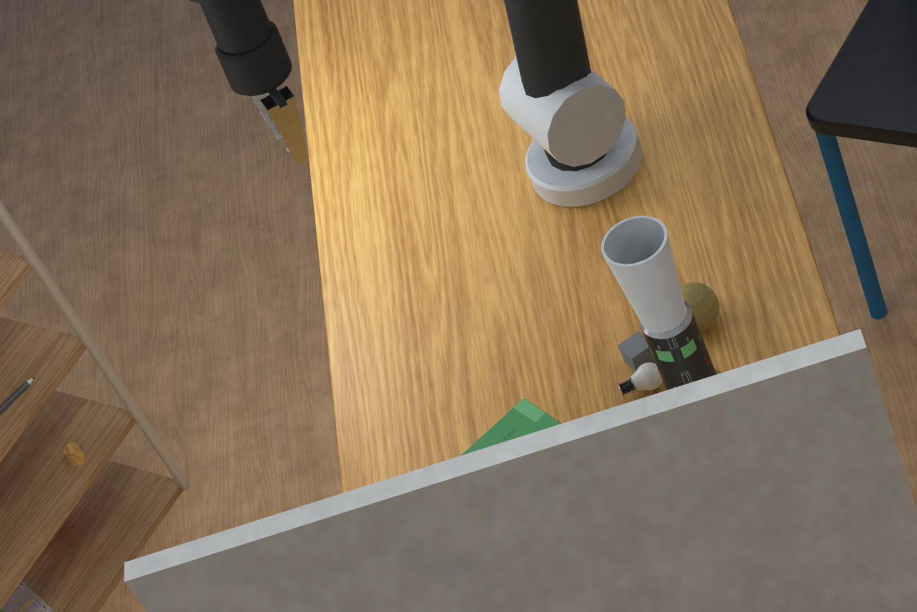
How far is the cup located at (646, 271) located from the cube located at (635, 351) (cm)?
Looks like 40 cm.
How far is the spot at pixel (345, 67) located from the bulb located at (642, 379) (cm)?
Looks like 81 cm.
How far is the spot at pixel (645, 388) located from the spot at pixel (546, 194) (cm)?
Looks like 36 cm.
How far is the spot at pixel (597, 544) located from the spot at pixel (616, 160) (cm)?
Looks like 99 cm.
